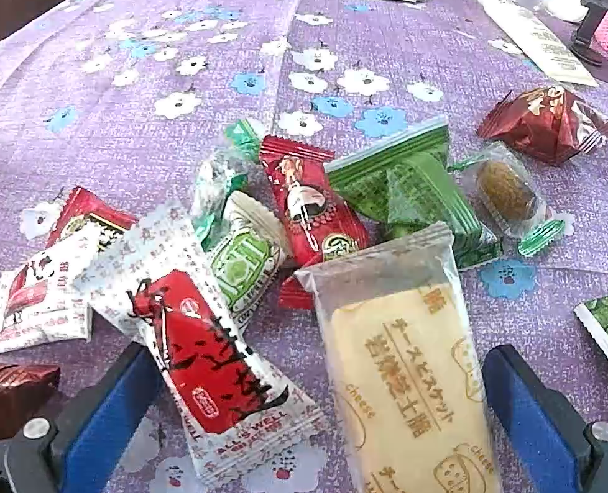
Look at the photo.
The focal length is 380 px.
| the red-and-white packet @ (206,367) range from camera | 87 millimetres |
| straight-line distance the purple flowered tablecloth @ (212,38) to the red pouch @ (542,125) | 219 millimetres |
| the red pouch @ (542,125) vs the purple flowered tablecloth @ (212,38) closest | The red pouch |
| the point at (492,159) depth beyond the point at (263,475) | 44 millimetres |
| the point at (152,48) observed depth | 238 millimetres |
